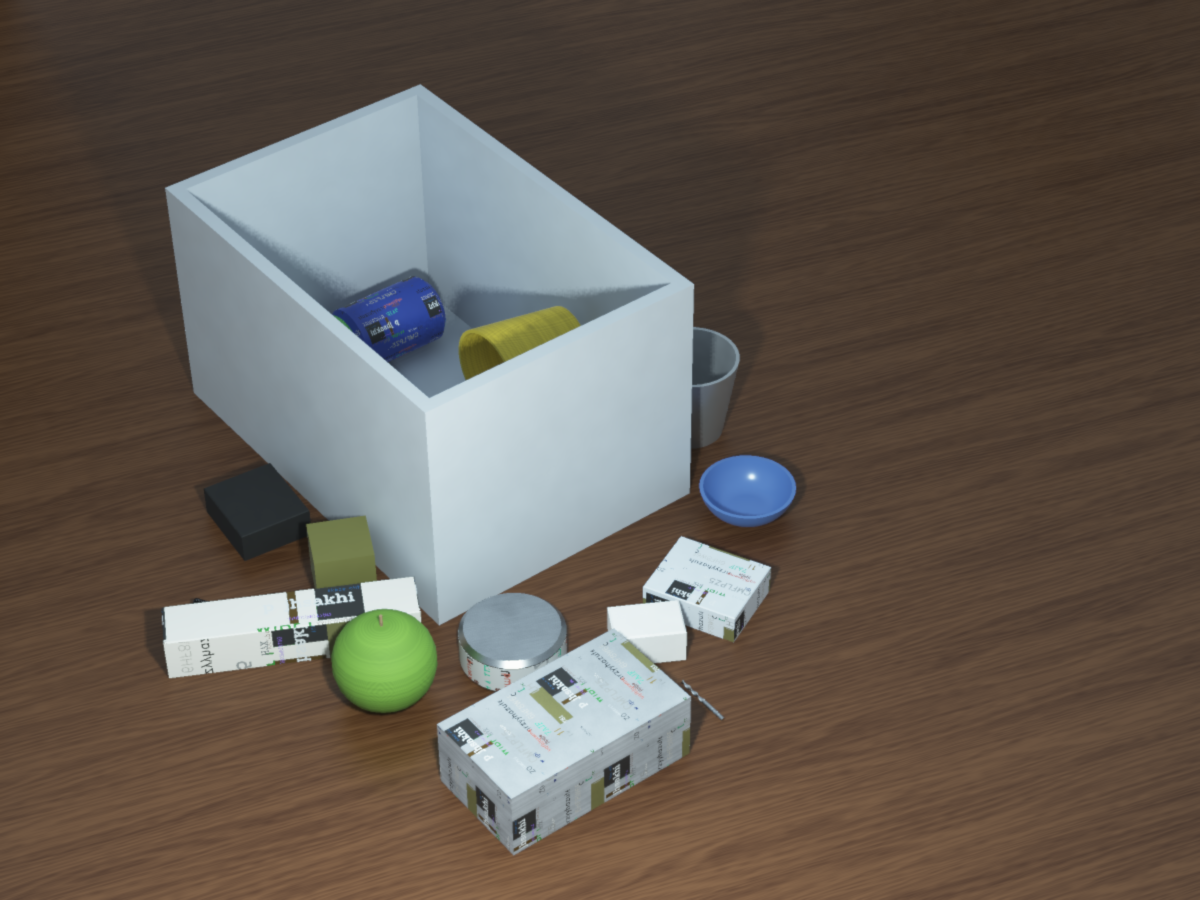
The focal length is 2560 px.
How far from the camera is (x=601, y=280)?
2.12 metres

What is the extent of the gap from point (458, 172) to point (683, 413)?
12.53 inches

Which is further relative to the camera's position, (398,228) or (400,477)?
(398,228)

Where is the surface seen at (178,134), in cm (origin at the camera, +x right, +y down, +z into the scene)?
(-42.9, -32.1, 260.7)

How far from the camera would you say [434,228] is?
7.638 ft

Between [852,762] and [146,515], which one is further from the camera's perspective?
[146,515]

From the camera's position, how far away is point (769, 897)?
1836mm

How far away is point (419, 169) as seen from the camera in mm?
2300

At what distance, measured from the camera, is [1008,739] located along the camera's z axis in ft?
6.41

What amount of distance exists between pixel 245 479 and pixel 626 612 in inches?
14.20

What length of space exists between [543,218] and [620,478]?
0.23 meters

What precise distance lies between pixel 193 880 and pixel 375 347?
58.4 centimetres

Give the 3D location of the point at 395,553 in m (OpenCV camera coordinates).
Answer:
(-0.165, 0.084, 2.066)

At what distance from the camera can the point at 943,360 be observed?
2.31 metres

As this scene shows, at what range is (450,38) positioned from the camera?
2746 millimetres

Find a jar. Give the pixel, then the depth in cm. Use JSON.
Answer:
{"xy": [396, 318], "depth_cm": 227.5}

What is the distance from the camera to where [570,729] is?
187.9cm

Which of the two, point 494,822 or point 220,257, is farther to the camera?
point 220,257

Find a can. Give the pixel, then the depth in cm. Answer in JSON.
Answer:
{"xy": [509, 638], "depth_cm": 199.2}
